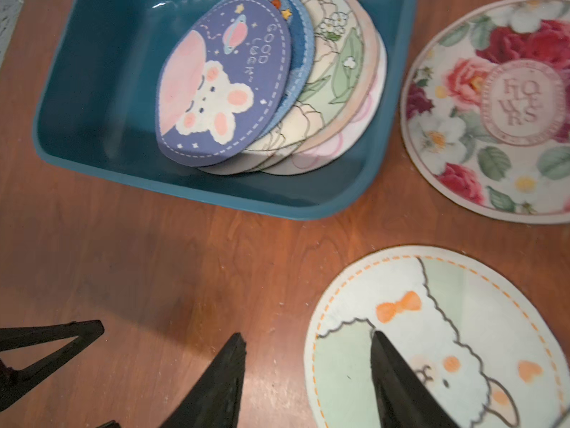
The side offset from the fingertips to the rose-printed coaster at (534,107) works out to 171 mm right.
Measured in the wrist cam image, the rose-printed coaster at (534,107)'s vertical distance from the end effector's aim line is 72 mm up.
For the fingertips to be even with the rose-printed coaster at (534,107), the arm must advance 136 mm.
